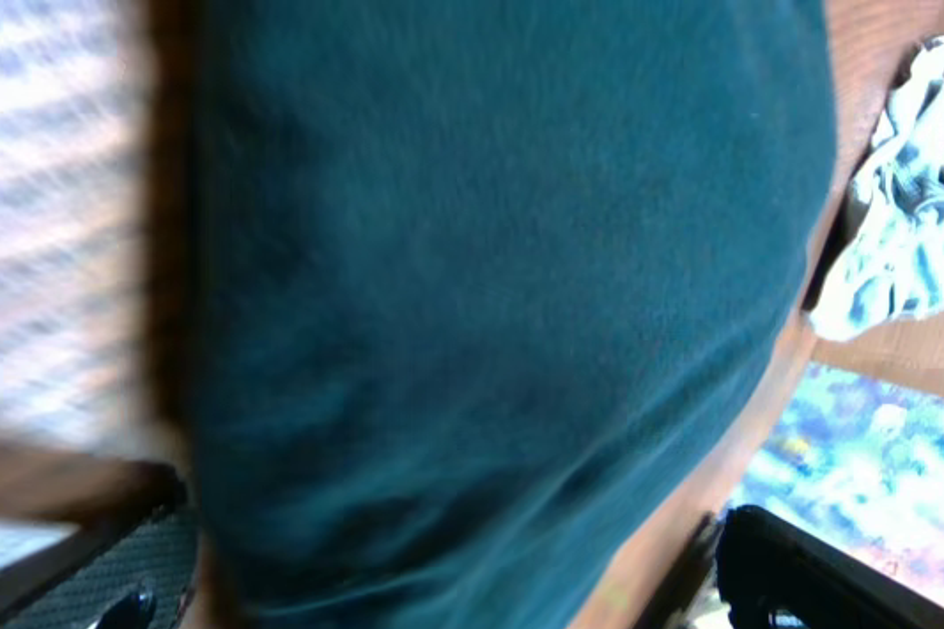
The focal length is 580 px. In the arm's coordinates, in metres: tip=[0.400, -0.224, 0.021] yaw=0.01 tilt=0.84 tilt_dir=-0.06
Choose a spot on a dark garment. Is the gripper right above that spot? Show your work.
Dark garment: pixel (514, 178)
Where the gripper would land: (453, 523)
Offset right in the image ≈ 0.013 m
Offset up in the image ≈ 0.054 m
Image right, in the arm's axes = (cos(yaw), sin(yaw)) = (cos(0.01), sin(0.01)) = (1.000, 0.010)
Image up, in the arm's axes = (-sin(yaw), cos(yaw)) = (-0.010, 1.000)
Move = offset right · image right + offset up · image up = 0.013 · (1.000, 0.010) + 0.054 · (-0.010, 1.000) = (0.012, 0.054) m
Target = tip + move = (0.400, -0.224) + (0.012, 0.054) = (0.412, -0.170) m
Length of the move = √(0.012² + 0.054²) = 0.055 m
Lined up (within 0.02 m)? 0.055 ≥ 0.02, so no
